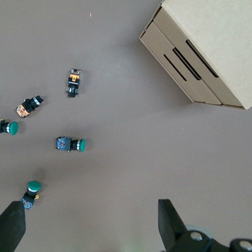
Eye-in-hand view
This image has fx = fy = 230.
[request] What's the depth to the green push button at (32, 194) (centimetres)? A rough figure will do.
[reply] 65 cm
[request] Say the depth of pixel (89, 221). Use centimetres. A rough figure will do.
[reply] 70 cm
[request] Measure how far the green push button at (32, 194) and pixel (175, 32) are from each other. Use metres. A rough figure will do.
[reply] 0.57 m
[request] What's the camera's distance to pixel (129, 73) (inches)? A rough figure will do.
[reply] 25 in
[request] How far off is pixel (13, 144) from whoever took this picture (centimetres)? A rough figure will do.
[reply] 64 cm
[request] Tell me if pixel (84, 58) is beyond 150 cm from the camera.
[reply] No
